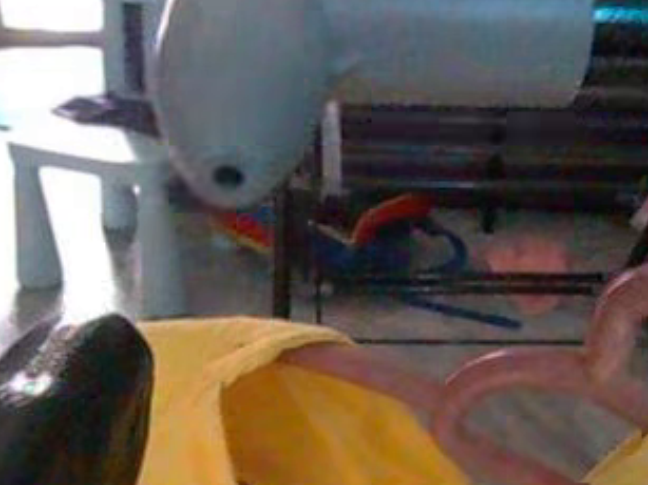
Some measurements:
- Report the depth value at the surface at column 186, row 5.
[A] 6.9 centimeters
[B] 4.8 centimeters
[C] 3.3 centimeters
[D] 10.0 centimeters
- D
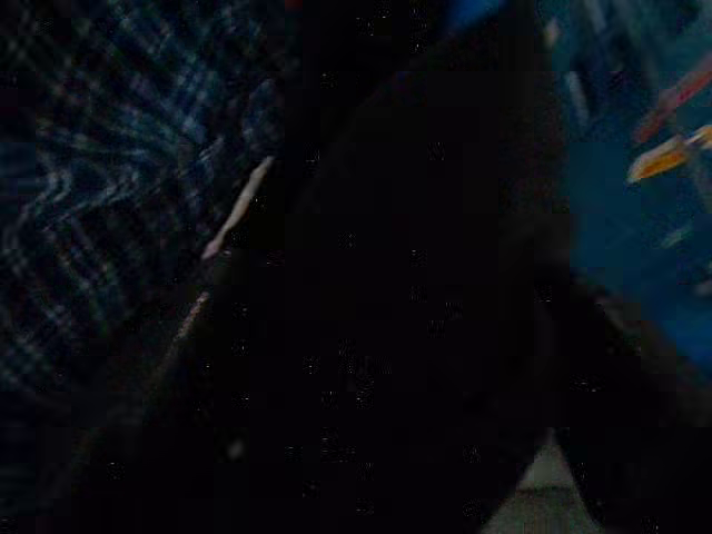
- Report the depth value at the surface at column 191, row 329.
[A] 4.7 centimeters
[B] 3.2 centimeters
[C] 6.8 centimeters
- C
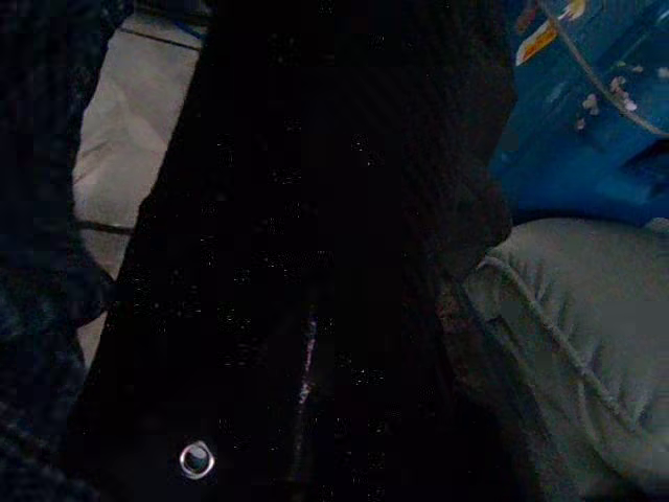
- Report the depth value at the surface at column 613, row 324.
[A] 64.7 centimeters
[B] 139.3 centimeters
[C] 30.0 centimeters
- C
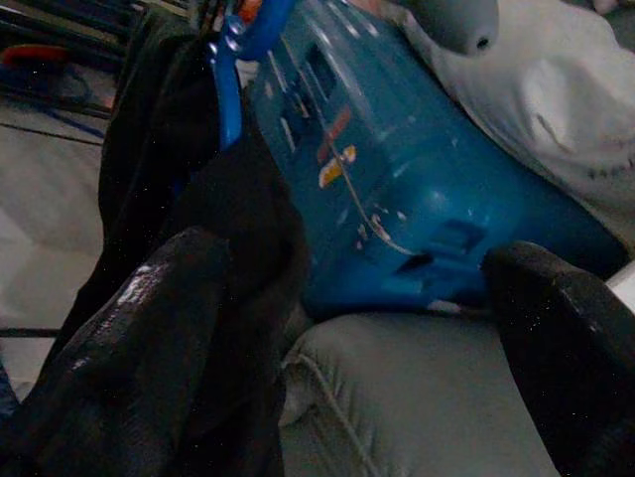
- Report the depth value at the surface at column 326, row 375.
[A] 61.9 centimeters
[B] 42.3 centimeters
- B
